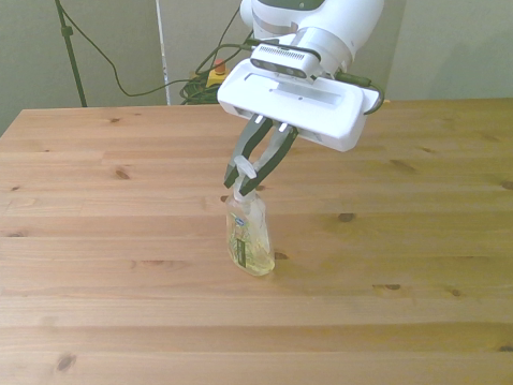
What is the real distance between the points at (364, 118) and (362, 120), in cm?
0.8
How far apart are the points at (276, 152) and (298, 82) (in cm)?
9.8
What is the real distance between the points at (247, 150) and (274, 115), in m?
0.055
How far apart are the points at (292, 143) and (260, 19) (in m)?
0.191
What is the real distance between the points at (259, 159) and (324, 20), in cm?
19.8
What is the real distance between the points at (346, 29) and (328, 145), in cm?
15.4
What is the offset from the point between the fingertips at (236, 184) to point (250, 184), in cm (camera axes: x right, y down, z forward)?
1.6, -0.1, -0.9
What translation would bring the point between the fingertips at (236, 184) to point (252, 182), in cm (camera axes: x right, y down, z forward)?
1.9, -0.4, -0.8
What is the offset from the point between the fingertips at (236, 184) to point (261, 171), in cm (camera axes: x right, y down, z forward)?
2.9, -1.8, -0.8
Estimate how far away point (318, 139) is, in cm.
51.0
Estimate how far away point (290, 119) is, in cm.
50.9
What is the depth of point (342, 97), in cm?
49.2
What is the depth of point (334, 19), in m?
0.536
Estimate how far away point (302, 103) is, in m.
0.513
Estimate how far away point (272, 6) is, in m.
0.558
